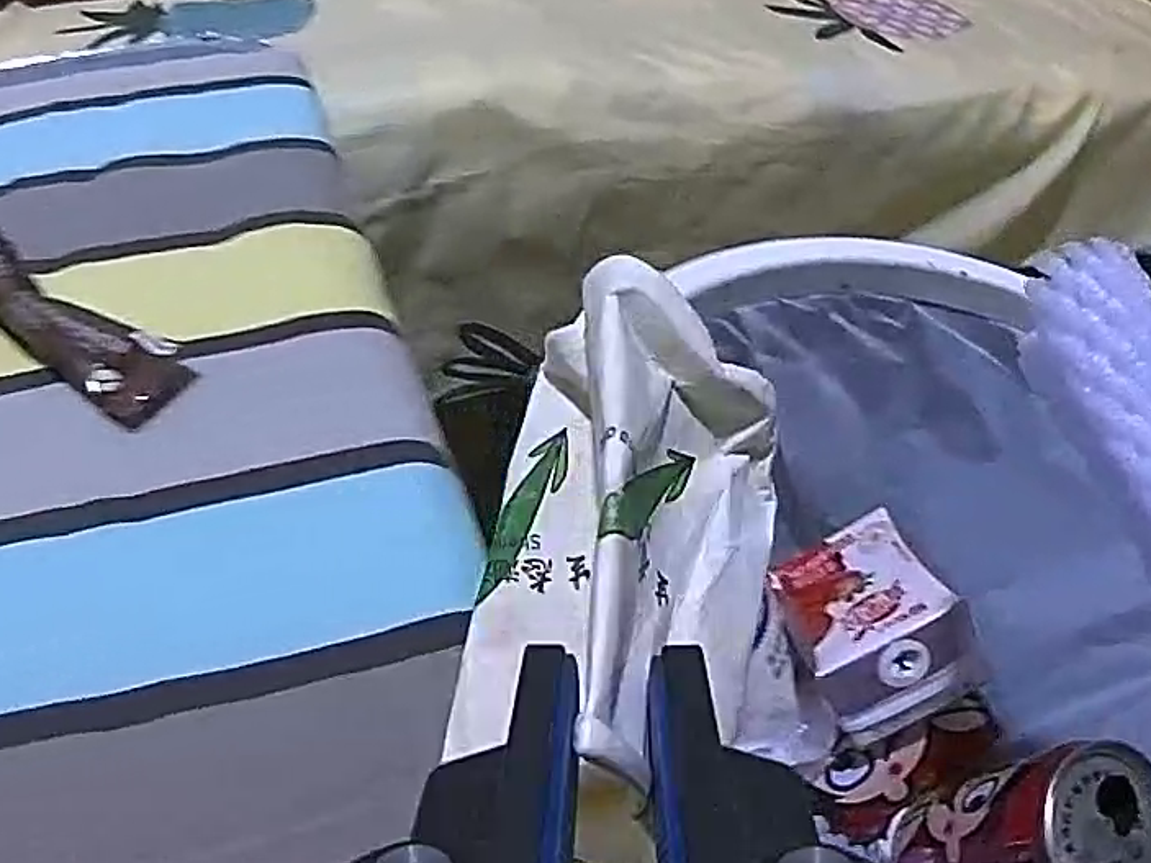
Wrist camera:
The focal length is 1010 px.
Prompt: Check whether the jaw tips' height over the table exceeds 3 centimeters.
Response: yes

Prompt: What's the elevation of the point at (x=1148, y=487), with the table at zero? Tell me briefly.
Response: It's 5.9 centimeters up.

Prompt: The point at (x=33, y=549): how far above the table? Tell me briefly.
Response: It's 0.0 centimeters up.

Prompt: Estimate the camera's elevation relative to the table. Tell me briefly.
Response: It's 17.6 centimeters up.

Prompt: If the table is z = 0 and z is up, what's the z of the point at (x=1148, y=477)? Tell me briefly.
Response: Its height is 6.0 centimeters.

